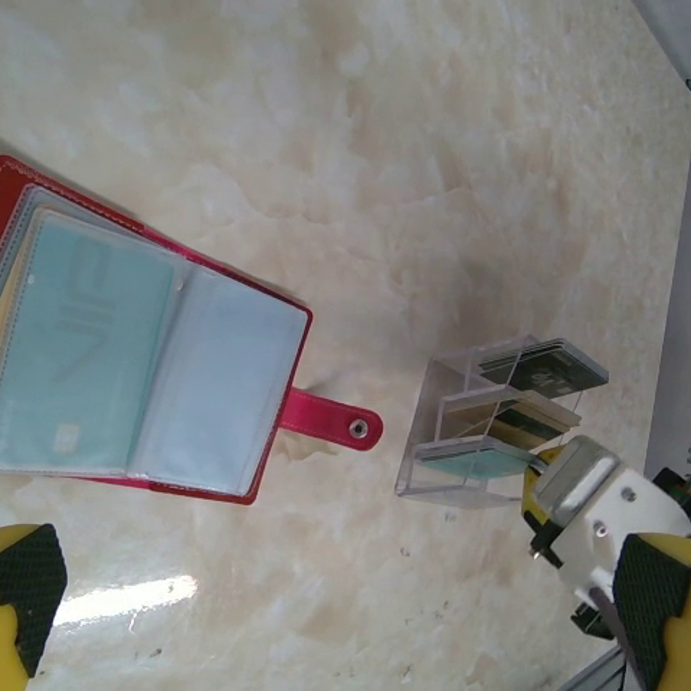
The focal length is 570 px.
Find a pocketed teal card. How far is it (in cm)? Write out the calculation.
Position in the image: (87, 324)
Endpoints: (51, 471), (109, 230)
Size in the image = √((109 − 51)² + (471 − 230)²) = 248 px
Actual size ≈ 9.3 cm
Distance from the camera = focal length × actual size ÷ size in the image = 570 × 9.3 ÷ 248 = 21.4 cm
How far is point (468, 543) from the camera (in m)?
0.440
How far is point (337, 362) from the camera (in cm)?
32.0
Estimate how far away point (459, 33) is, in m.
0.365
